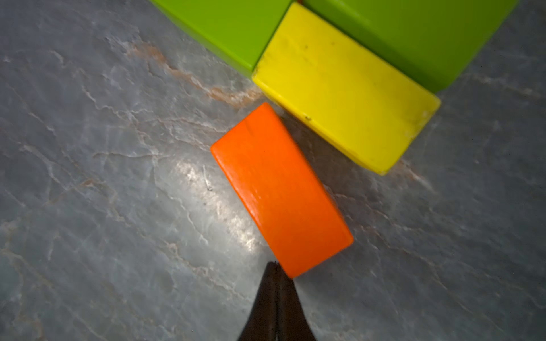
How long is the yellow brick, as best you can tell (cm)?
The longest visible dimension of the yellow brick is 5.9 cm.
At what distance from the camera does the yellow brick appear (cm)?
Along the camera's viewing axis, the yellow brick is 6.6 cm out.
